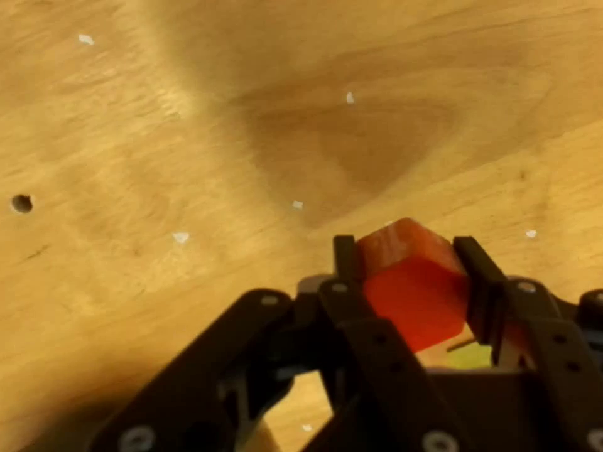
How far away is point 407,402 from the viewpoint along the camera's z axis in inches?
2.94

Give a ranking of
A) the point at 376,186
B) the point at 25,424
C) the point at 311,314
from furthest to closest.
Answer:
the point at 25,424 > the point at 376,186 > the point at 311,314

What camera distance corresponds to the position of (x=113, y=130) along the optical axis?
8.83 inches

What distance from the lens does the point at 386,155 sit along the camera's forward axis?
0.767ft

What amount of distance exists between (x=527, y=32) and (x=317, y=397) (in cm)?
23.5

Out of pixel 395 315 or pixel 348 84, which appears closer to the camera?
pixel 395 315

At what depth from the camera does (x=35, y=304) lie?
10.07 inches

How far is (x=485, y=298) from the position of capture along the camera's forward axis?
134 millimetres

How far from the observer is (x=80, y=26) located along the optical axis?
8.16 inches

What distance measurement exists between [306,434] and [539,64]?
0.256 m

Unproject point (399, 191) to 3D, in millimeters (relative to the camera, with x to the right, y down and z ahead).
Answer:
(52, -18, 241)

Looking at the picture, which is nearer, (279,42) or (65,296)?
(279,42)

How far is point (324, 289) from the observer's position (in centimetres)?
12.5

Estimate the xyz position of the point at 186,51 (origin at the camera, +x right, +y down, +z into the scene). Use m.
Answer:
(-0.052, -0.079, 0.213)

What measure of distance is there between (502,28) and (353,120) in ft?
0.267

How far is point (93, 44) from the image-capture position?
210 mm

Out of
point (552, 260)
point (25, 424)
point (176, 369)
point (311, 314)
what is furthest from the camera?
point (25, 424)

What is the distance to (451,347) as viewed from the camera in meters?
0.281

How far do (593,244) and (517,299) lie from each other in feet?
0.588

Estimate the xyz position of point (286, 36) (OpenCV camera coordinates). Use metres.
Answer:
(-0.007, -0.087, 0.212)

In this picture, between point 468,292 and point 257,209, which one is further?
point 257,209

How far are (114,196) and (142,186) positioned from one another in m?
0.015
